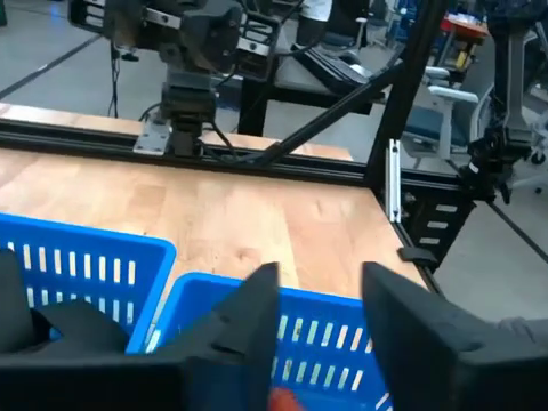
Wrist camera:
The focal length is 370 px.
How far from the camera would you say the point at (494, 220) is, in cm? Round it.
241 centimeters
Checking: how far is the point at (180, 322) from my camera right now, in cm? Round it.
16 centimeters
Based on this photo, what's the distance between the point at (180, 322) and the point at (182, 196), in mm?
436 millimeters
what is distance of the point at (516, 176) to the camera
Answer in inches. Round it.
119 inches
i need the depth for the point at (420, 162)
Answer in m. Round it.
2.26 meters
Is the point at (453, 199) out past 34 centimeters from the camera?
yep
